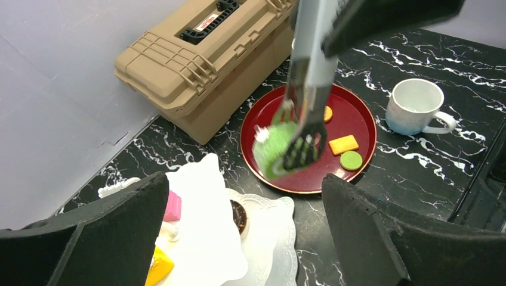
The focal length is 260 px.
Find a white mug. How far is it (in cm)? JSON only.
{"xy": [417, 98], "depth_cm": 52.7}
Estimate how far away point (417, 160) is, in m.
0.522
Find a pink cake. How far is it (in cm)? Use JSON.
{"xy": [173, 210], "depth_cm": 28.7}
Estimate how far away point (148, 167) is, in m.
0.666
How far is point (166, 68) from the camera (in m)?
0.509
